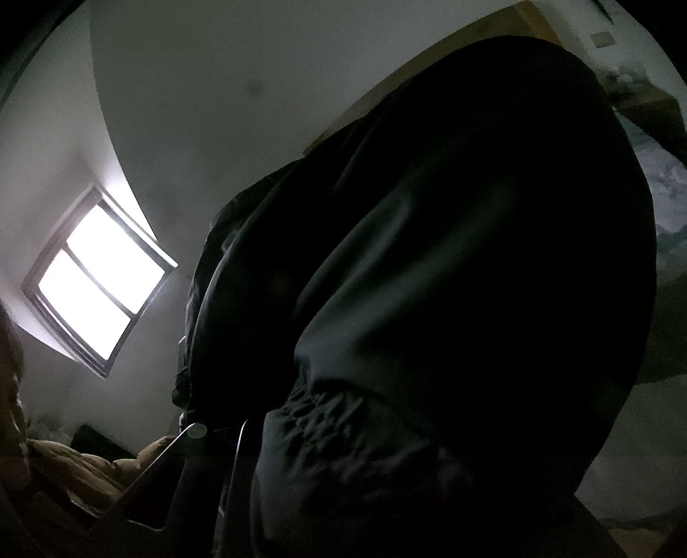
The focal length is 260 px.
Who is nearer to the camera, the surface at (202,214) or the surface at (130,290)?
surface at (130,290)
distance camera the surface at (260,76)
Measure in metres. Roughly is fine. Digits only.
1.2
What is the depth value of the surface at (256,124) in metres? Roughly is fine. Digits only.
1.5
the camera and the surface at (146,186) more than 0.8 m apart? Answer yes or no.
yes
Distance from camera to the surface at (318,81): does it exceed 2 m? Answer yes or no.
no
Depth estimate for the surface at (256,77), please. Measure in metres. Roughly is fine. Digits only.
1.2
